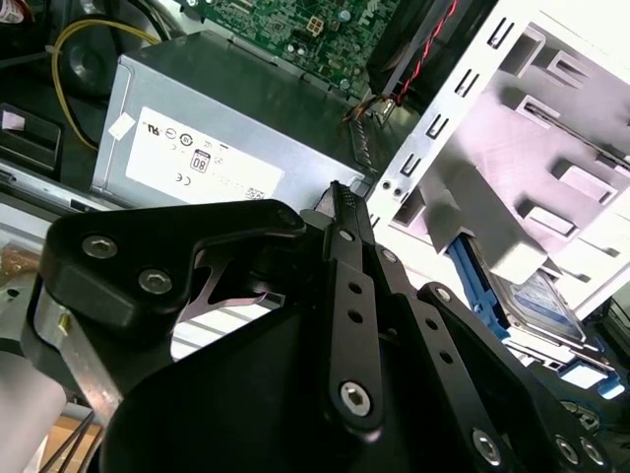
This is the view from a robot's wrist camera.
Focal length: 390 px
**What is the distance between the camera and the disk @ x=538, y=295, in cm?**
Approximately 32.6cm.

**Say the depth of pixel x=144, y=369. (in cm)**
Depth: 6.9cm.

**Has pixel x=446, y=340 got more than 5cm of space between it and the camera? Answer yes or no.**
yes

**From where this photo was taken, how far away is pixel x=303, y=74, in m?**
Estimated at 0.325m.

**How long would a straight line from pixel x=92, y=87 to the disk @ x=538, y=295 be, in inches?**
Around 16.6in.

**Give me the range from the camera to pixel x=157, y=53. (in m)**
I'd estimate 0.206m.

